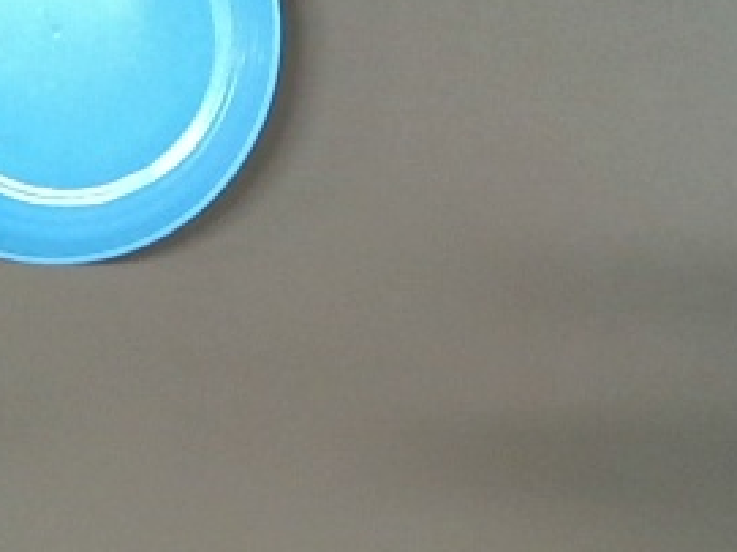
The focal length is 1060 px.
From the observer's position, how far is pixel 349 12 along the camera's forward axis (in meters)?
0.459

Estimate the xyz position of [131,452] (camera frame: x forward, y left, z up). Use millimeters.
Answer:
(498, 113, -84)

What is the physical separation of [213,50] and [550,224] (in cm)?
16.9

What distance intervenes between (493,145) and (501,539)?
0.623 feet

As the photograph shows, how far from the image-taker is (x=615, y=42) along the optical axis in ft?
1.525

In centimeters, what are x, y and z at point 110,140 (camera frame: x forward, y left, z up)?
(46.0, 11.4, 6.0)

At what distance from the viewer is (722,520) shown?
1.682ft

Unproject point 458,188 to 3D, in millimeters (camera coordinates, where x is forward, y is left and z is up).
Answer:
(476, -40, 39)

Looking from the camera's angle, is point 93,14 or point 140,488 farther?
point 140,488

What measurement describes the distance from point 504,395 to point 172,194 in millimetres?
179

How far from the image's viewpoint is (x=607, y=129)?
473mm

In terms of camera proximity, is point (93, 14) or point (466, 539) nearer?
point (93, 14)

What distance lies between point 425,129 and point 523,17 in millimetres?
64

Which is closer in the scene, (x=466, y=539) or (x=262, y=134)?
(x=262, y=134)

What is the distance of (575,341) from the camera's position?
1.615ft

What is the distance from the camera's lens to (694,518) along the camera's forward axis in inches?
20.16

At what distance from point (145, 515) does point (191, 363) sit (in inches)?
3.17

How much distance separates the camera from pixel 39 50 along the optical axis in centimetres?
45.2

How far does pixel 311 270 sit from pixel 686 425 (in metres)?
0.191

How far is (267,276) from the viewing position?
482 millimetres

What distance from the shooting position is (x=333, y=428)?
19.59 inches
